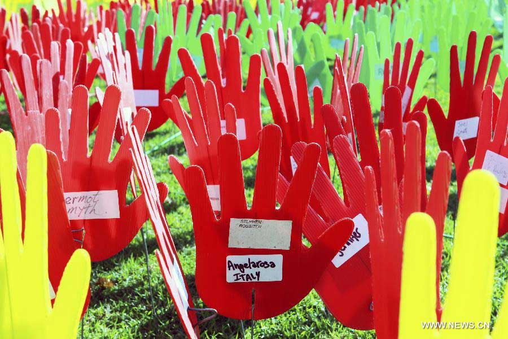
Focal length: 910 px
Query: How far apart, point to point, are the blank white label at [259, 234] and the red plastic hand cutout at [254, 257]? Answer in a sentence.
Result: The distance from the blank white label at [259, 234] to the red plastic hand cutout at [254, 257] is 0.04 metres.
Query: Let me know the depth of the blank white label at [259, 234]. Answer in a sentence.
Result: The camera sees the blank white label at [259, 234] at a depth of 1.45 metres.
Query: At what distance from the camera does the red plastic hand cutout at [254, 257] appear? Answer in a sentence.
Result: The range from the camera to the red plastic hand cutout at [254, 257] is 1.45 metres.
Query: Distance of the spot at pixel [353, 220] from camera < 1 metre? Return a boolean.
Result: False
